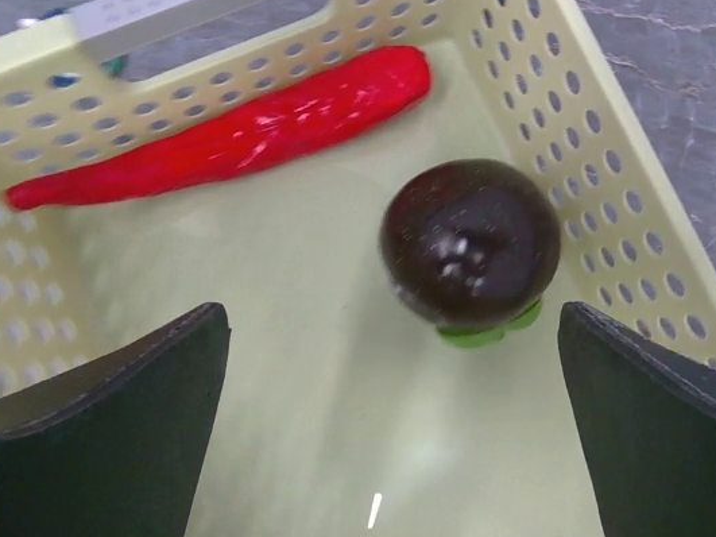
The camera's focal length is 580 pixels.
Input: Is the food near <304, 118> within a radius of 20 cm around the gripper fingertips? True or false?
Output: True
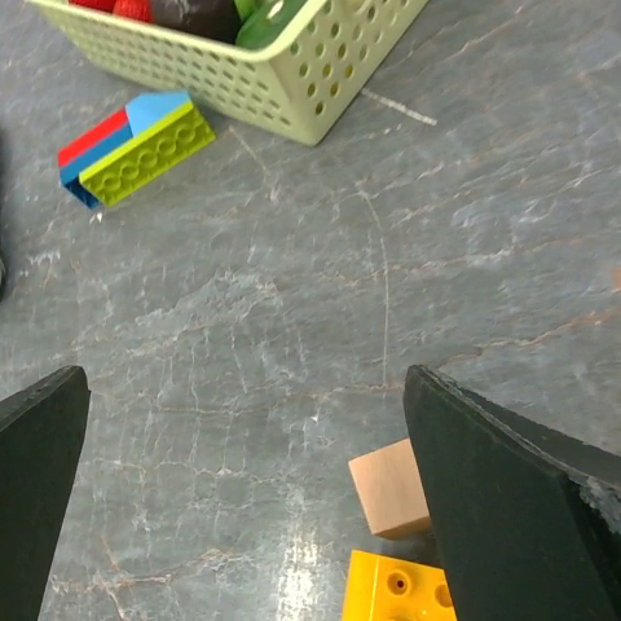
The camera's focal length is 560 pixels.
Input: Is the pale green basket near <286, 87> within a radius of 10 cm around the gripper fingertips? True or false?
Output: False
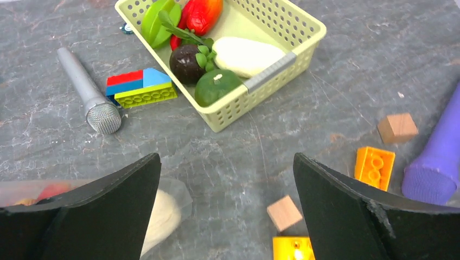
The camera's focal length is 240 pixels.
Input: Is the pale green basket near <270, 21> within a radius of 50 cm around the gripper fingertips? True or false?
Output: True
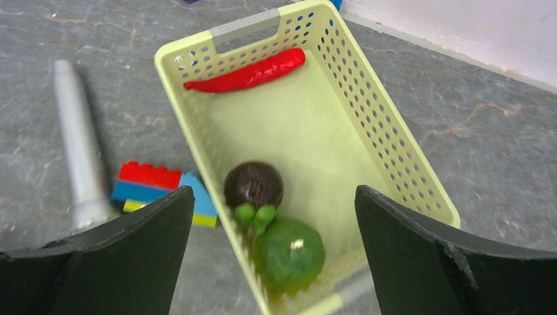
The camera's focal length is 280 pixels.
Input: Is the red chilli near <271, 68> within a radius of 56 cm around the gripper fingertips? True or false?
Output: True
